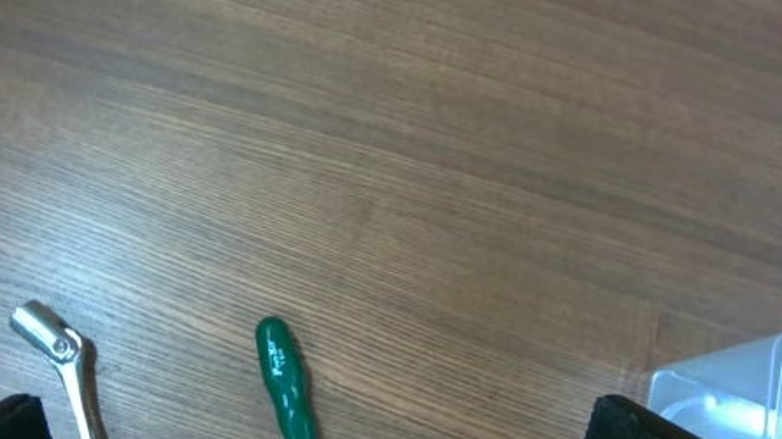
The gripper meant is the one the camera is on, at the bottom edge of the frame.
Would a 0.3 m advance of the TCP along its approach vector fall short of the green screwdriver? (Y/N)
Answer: N
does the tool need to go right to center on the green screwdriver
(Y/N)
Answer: N
